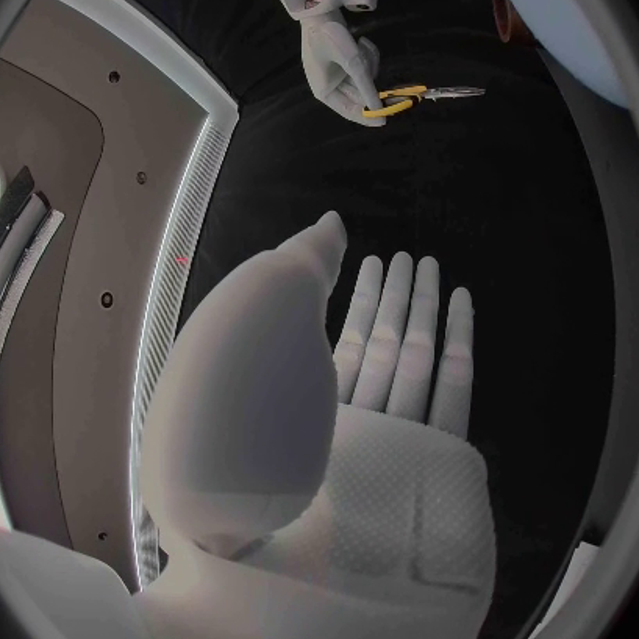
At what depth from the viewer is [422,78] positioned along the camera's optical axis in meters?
0.574

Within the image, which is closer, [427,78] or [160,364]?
[427,78]

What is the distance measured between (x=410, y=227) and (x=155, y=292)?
1333 millimetres

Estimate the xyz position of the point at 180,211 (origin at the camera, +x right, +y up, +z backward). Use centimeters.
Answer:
(-85.9, 52.8, -106.7)

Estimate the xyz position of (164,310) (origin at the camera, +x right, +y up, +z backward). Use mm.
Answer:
(-945, 31, -1087)

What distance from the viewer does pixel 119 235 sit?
0.794 metres

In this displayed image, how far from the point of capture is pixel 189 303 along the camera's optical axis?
111.5cm

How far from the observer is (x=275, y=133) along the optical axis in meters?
0.987

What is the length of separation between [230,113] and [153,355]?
1462 mm

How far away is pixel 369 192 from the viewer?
64.4 centimetres

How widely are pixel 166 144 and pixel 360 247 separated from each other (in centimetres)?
126.0

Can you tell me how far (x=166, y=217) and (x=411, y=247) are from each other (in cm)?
131.1

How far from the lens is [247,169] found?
1053mm

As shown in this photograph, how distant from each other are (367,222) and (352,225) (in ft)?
0.178

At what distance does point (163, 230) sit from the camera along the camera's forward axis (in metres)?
1.010

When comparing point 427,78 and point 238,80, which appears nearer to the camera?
point 427,78

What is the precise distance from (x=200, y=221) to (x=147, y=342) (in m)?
0.718

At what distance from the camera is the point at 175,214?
3.433 ft

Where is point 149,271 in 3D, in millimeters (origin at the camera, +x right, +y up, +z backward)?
(-1000, 213, -984)

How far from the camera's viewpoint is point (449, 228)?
1.631 feet

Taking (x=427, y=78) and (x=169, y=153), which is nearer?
(x=427, y=78)
